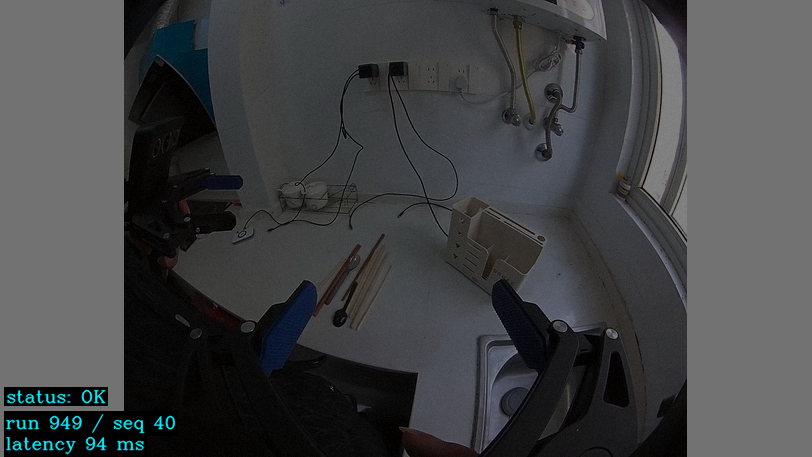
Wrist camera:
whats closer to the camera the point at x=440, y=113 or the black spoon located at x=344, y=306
Checking the point at x=440, y=113 against the black spoon located at x=344, y=306, the one with less depth is the black spoon located at x=344, y=306.
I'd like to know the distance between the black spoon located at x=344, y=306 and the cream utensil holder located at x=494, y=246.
The direct distance between the black spoon located at x=344, y=306 and the cream utensil holder located at x=494, y=246 works out to 14.2 in.
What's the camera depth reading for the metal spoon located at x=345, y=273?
The photo places the metal spoon located at x=345, y=273 at a depth of 20.8 in.
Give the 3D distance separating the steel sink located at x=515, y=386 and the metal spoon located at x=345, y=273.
The actual distance between the steel sink located at x=515, y=386 and the metal spoon located at x=345, y=273 is close to 21.3 in.
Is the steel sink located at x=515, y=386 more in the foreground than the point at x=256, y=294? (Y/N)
Y.
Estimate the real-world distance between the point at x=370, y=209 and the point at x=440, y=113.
The vector from the point at x=370, y=209 to the point at x=440, y=113 has a length of 15.9 in.
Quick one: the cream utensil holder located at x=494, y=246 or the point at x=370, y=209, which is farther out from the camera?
Seen from the camera, of the point at x=370, y=209 and the cream utensil holder located at x=494, y=246 the further one is the point at x=370, y=209.
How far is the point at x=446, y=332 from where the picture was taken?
The camera is separated from the point at x=446, y=332 by 15.6 in.
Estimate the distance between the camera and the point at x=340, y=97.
The depth of the point at x=340, y=97 is 23.1 in.
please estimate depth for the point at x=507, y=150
The distance from the camera to the point at x=507, y=150 comes out to 24.0 in.
